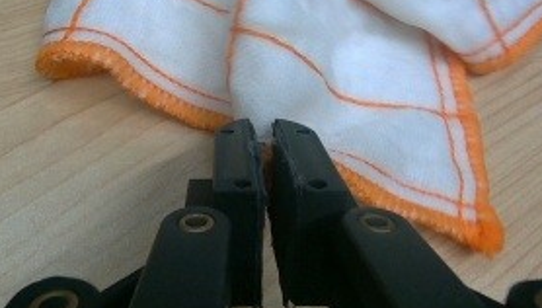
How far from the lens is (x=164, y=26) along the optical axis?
0.435ft

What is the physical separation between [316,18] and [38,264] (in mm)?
115

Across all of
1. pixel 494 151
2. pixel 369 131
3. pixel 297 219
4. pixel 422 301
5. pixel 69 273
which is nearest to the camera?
pixel 422 301

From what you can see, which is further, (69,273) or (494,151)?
(494,151)

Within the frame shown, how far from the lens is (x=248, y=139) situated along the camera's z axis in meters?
0.097

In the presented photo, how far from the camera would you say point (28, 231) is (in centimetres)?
10.4

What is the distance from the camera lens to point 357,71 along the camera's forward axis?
5.54 inches

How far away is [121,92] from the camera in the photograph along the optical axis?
12.8cm

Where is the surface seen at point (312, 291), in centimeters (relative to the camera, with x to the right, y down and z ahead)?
(0.7, 2.5, 8.0)

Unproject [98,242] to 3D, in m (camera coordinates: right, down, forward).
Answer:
(-0.045, 0.023, 0.107)

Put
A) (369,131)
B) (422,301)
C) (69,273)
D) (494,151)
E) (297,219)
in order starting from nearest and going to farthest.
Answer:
1. (422,301)
2. (297,219)
3. (69,273)
4. (369,131)
5. (494,151)

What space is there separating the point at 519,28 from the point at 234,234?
142mm

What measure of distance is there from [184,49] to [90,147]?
0.042 metres

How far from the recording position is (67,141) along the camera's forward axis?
0.117 m

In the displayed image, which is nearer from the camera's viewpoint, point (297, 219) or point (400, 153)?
point (297, 219)

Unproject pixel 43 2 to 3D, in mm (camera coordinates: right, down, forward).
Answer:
(-79, -53, 137)

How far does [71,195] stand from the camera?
0.110 meters

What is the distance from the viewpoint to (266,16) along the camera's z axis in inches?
5.54

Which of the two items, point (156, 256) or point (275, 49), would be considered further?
point (275, 49)

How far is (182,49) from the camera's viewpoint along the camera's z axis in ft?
0.426

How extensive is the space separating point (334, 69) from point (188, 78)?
1.84 inches

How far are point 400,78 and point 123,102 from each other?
0.090m

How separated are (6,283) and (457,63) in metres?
0.159
